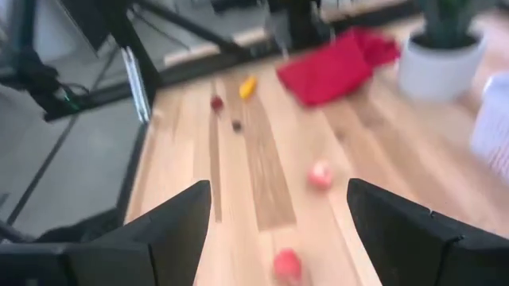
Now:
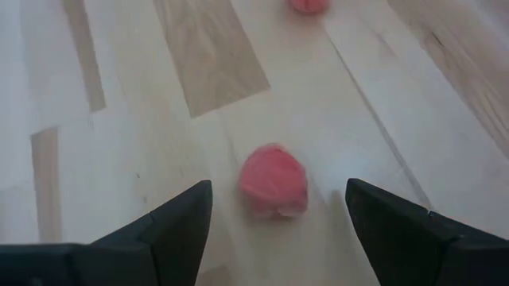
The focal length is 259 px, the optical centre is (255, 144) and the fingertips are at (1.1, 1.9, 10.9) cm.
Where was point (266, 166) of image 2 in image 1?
[285, 257]
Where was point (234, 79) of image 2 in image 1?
[280, 215]
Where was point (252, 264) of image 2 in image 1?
out of view
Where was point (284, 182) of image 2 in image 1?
[290, 265]
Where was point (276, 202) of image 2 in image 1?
[287, 273]
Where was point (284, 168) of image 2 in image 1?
[292, 259]
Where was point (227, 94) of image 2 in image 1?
[276, 222]
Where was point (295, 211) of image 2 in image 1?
[296, 280]
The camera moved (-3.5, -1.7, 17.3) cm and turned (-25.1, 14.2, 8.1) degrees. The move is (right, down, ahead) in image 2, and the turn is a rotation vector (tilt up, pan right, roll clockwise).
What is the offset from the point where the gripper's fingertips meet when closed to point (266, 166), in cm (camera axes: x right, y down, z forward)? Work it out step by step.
Match in image 1: (285, 257)
Lens distortion: small
Without the rotation = (285, 257) rotated by (25.1, -14.2, -8.1) degrees = (226, 136)
Disparity in x = 226 − 266 = -40 px
Pixels from centre = 226 − 255 = -29 px
Depth = (focal length × move right − pixels from centre × move ahead) / disparity = (259 × (-3.5) − (-29) × 17.3) / (-40) = (-906.5 − (-501.7)) / (-40) = -404.8 / (-40) = 10.1 cm
Right of the camera = (x − centre x) × depth / focal length = (266 − 255) × 10.1 / 259 = 0.4 cm
Down from the camera = (y − centre y) × depth / focal length = (166 − 144) × 10.1 / 259 = 0.9 cm
Offset = (right, down, depth) − fingertips = (0.4, 0.9, 10.1) − (1.1, 1.9, 10.9) = (-0.7, -1.0, -0.8) cm
Between the fingers? maybe
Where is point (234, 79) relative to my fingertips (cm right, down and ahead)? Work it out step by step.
Match in image 1: (280, 215)
Lens distortion: small
Without the rotation = (280, 215) rotated by (25.1, -14.2, -8.1) degrees = (216, 100)
Disparity in y = 100 − 79 = 21 px
Pixels from centre = 100 − 144 = -44 px
Depth = (focal length × move down − pixels from centre × move ahead) / disparity = (259 × (-1.7) − (-44) × 17.3) / 21 = (-440.3 − (-761.2)) / 21 = 320.9 / 21 = 15.3 cm
Right of the camera = (x − centre x) × depth / focal length = (234 − 255) × 15.3 / 259 = -1.2 cm
Down from the camera = (y − centre y) × depth / focal length = (79 − 144) × 15.3 / 259 = -3.8 cm
Offset = (right, down, depth) − fingertips = (-1.2, -3.8, 15.3) − (1.1, 1.9, 10.9) = (-2.3, -5.7, 4.4) cm
Between the fingers? no
